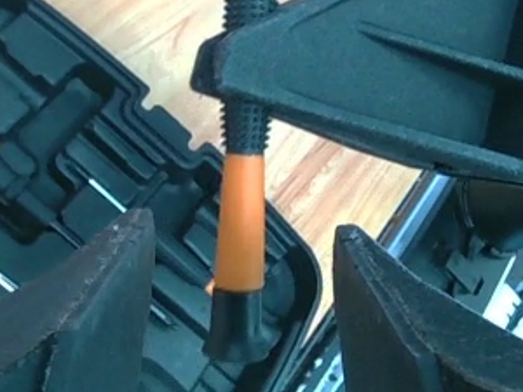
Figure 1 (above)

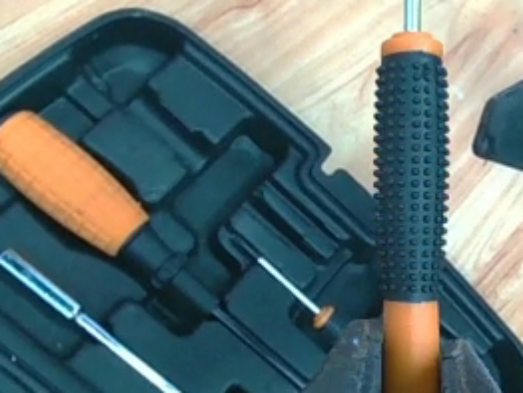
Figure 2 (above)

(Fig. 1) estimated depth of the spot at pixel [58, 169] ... 34cm
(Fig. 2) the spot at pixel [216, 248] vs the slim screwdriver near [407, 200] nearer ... The slim screwdriver near [407, 200]
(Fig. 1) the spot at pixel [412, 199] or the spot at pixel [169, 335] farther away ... The spot at pixel [412, 199]
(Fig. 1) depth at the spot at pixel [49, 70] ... 34cm
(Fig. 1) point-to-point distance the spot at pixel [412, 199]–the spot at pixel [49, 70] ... 26cm
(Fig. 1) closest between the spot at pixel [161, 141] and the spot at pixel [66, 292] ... The spot at pixel [66, 292]
